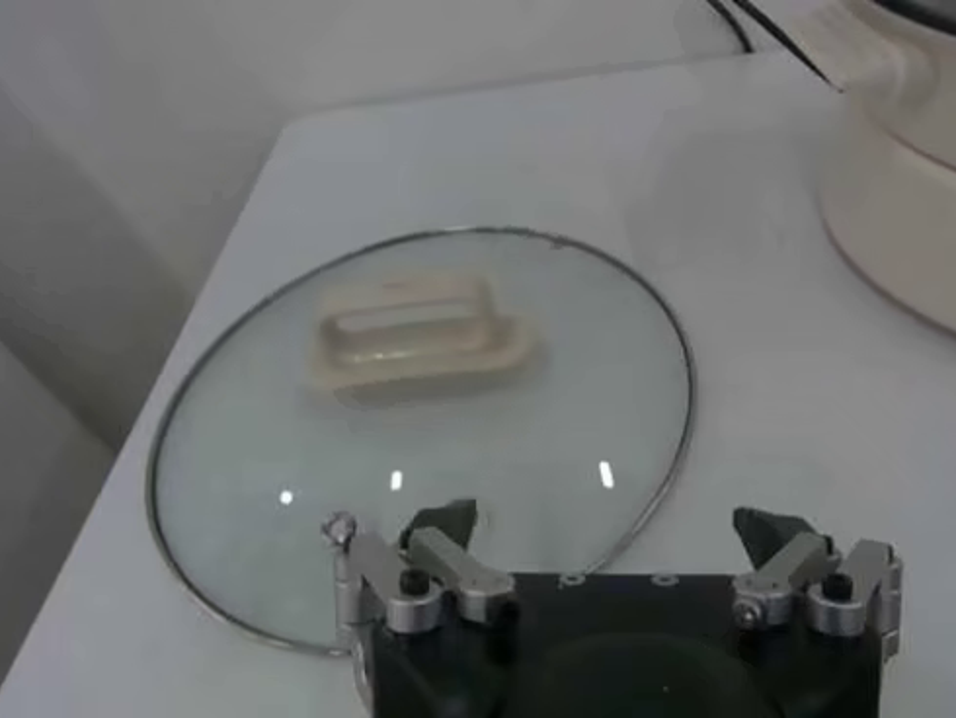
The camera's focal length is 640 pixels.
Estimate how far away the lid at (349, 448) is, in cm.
32.2
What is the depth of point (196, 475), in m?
0.318
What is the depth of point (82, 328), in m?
0.755
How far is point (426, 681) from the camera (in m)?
0.127
